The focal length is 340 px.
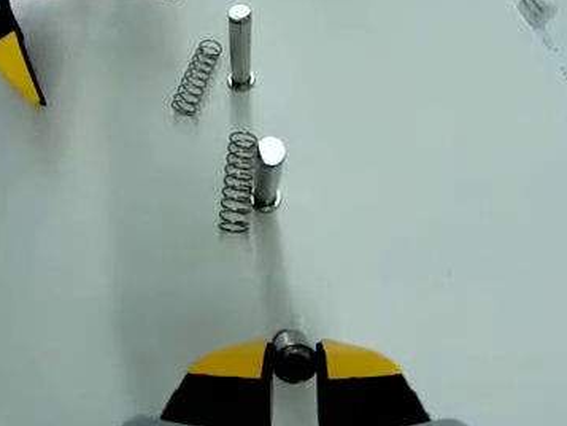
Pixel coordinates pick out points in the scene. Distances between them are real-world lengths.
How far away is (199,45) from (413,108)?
5.83 inches

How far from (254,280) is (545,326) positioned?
20.0 centimetres

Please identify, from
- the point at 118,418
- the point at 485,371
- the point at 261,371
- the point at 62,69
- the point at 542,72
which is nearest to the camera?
the point at 261,371

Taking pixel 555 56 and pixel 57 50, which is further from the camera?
pixel 555 56

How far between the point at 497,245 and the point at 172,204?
0.198 meters

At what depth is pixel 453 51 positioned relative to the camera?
0.225 meters

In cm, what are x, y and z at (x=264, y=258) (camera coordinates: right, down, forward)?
(-1.0, 2.3, 17.0)

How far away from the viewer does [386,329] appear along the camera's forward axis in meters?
0.165

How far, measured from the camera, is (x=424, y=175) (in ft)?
0.626

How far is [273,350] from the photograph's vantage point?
0.115m

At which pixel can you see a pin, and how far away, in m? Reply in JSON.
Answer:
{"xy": [289, 352], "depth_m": 0.117}

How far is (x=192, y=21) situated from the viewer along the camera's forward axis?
8.25 inches

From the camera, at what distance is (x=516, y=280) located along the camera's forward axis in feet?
0.583

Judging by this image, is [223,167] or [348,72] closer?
[223,167]

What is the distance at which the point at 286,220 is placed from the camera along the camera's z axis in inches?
6.95

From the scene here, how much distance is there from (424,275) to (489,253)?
51 millimetres

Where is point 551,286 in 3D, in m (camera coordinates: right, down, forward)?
(0.189, 0.058, 0.178)

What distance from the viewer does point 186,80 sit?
19.3 centimetres
